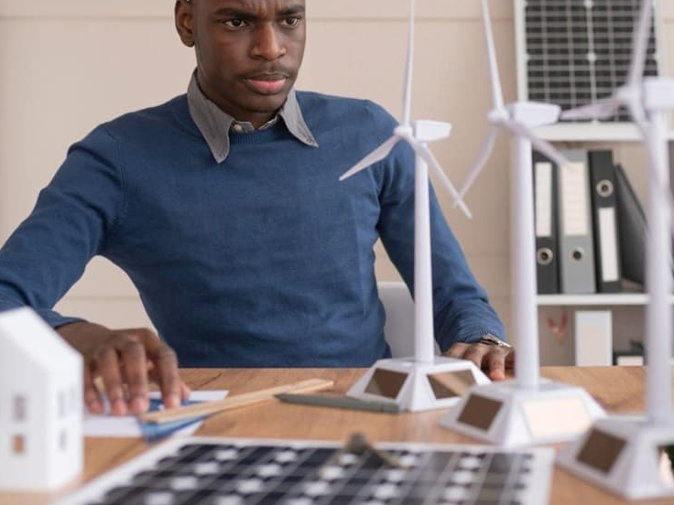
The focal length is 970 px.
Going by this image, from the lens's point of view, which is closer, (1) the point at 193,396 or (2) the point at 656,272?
(2) the point at 656,272

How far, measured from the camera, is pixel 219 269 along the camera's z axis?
1.80 m

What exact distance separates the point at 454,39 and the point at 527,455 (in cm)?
226

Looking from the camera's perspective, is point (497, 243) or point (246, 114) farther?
point (497, 243)

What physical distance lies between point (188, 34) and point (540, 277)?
124 cm

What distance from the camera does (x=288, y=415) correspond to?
113cm

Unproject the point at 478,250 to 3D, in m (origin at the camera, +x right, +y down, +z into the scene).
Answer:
(0.44, -0.01, 3.01)

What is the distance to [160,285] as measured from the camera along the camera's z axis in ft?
6.04

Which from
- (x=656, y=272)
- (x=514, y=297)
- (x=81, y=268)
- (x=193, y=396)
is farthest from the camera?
(x=81, y=268)

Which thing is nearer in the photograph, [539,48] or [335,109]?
[335,109]

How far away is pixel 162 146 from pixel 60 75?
139cm

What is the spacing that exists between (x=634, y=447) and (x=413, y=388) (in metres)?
0.36

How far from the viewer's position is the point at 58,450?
84 cm

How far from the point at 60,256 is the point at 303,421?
0.73m

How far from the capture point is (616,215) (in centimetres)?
274

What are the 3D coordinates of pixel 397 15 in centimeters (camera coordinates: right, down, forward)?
(19, -74, 299)

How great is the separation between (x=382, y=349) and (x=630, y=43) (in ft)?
4.86

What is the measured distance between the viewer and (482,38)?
118 inches

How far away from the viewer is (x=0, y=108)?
10.1 ft

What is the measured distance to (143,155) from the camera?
5.97 feet

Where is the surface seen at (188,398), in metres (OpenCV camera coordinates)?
(-0.18, 0.18, 1.21)

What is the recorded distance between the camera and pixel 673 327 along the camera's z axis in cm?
286

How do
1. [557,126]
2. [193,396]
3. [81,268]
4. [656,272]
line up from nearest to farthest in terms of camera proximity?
[656,272], [193,396], [81,268], [557,126]
